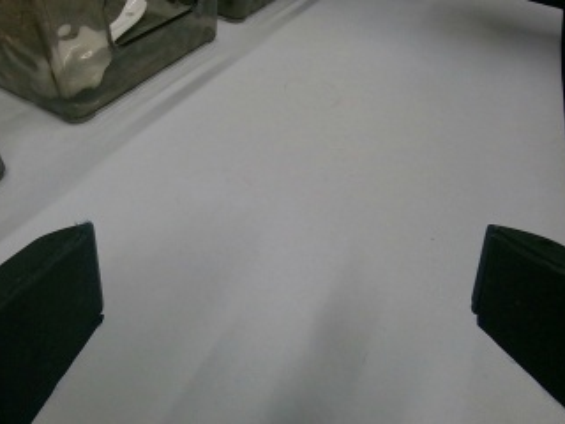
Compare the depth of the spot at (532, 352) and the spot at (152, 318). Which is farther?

the spot at (152, 318)

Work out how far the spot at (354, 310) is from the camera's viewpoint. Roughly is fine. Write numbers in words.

sixteen centimetres

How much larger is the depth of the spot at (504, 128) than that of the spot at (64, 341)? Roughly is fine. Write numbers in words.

twenty-one centimetres

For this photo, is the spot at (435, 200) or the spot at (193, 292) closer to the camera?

the spot at (193, 292)

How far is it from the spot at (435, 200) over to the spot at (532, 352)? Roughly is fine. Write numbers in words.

fifteen centimetres

